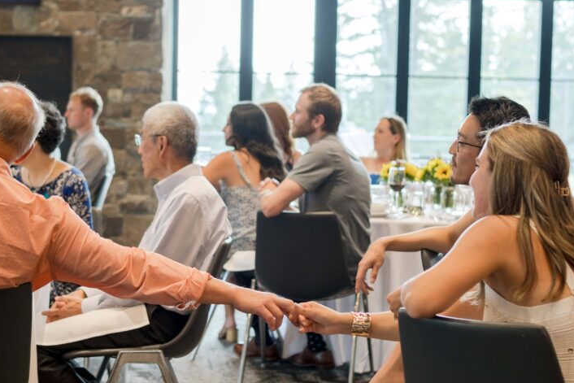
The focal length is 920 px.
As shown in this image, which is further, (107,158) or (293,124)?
(107,158)

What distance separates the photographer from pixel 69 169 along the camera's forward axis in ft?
13.6

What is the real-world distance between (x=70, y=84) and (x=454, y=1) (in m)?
4.01

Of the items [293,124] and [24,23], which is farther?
[24,23]

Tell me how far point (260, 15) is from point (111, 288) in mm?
7158

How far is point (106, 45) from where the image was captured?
818 centimetres

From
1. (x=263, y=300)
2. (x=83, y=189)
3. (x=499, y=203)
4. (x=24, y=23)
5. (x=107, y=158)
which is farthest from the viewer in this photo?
(x=24, y=23)

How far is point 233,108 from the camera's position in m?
5.11

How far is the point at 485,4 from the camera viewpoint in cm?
955

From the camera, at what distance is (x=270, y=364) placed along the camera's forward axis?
4904 mm

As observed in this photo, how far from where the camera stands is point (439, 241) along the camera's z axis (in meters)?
3.24

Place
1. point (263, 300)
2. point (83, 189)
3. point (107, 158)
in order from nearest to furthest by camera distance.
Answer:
point (263, 300) → point (83, 189) → point (107, 158)

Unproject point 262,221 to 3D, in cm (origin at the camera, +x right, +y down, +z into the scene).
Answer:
(-12, 14, 429)

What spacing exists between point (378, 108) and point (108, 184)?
12.4 ft

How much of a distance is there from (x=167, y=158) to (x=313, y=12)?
244 inches

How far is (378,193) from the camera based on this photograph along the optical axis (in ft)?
18.4

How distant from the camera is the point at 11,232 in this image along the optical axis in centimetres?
218

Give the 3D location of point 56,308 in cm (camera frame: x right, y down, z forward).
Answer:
(-79, 40, 313)

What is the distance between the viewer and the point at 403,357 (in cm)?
195

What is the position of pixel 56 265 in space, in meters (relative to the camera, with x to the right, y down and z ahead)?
(-0.58, 0.19, 2.29)

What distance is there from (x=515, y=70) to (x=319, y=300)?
594 centimetres

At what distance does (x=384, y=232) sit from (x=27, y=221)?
309cm

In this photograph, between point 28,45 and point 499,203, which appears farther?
point 28,45
